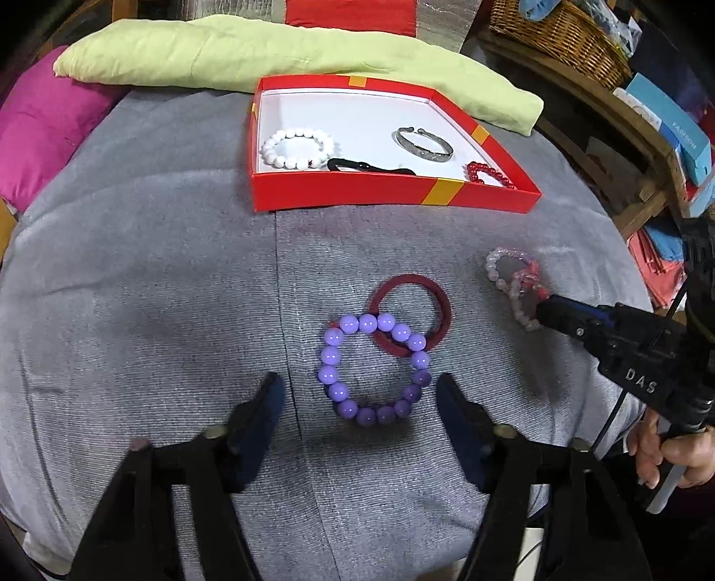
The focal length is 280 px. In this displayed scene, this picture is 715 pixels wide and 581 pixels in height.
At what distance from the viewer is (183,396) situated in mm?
109

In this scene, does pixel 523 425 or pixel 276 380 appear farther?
pixel 523 425

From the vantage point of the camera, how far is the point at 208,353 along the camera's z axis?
0.121 m

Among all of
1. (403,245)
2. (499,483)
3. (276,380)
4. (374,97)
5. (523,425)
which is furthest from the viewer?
(374,97)

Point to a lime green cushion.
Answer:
(267, 53)

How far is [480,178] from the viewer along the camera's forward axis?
0.243 meters

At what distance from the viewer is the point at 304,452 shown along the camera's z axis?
0.113m

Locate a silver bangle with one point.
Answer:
(423, 144)

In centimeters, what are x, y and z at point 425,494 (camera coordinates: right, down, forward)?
(3.5, 9.5, 11.2)

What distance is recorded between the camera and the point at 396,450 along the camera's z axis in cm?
12.0

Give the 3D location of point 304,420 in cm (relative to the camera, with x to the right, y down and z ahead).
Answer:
(-2.4, 5.3, 11.9)

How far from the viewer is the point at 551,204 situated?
28.0 cm

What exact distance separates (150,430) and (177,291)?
7.8cm

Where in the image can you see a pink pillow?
[45,125]

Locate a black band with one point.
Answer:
[368,166]

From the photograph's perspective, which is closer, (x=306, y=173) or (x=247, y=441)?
(x=247, y=441)

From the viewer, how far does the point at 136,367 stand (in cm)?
10.7

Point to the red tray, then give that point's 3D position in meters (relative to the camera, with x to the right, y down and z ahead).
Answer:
[393, 194], at (0.026, -0.081, 0.183)

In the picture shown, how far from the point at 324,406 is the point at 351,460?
1.17 inches

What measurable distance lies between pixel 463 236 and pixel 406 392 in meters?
0.128

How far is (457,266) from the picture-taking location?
0.580ft

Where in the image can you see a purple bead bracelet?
(375, 368)

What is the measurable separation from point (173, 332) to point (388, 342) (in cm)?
11.5
